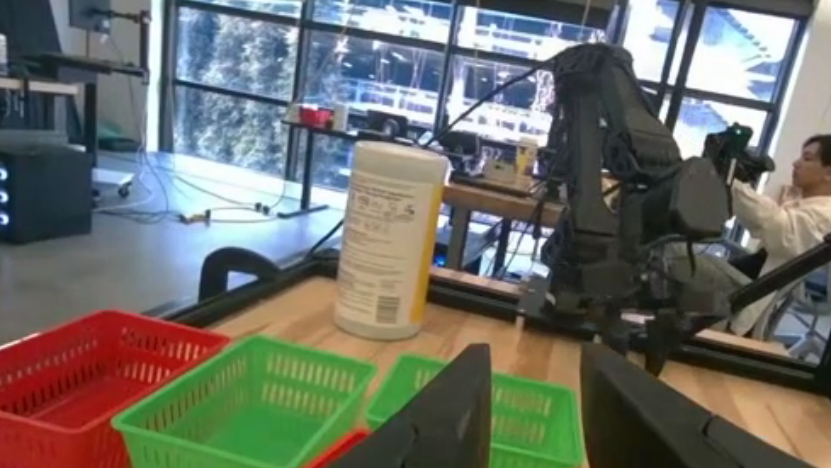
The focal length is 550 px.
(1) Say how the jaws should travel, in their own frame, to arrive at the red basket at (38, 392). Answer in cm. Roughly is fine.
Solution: 33 centimetres to the left, 16 centimetres down and 24 centimetres forward
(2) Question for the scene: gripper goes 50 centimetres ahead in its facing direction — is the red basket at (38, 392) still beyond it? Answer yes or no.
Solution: no
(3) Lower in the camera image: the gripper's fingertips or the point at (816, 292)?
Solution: the gripper's fingertips
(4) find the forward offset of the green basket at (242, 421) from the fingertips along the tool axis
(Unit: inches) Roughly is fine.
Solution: 10 inches
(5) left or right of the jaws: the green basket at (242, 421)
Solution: left
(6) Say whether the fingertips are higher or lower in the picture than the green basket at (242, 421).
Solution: higher
